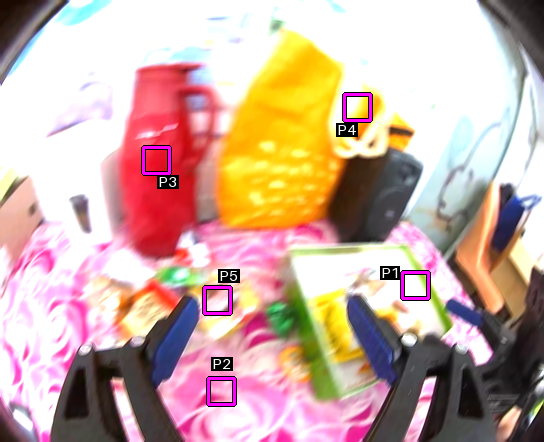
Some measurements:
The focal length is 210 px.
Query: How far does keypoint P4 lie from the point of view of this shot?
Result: Around 11.7 inches
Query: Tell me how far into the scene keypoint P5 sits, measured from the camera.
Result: Around 9.8 inches
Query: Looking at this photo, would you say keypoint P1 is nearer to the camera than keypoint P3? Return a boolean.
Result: False
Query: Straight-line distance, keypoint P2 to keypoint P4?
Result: Around 18.6 inches
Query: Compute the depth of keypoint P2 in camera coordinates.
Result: Around 7.4 inches
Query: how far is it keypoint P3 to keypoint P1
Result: Around 19.7 inches
